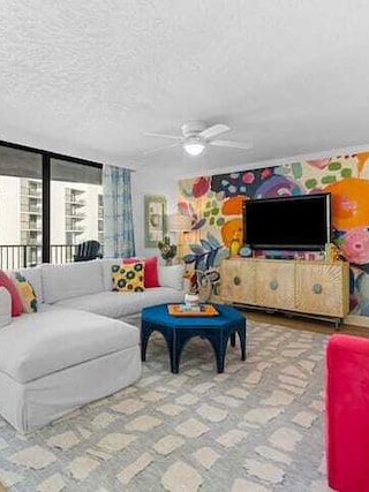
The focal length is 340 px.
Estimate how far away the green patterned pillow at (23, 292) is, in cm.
300.8
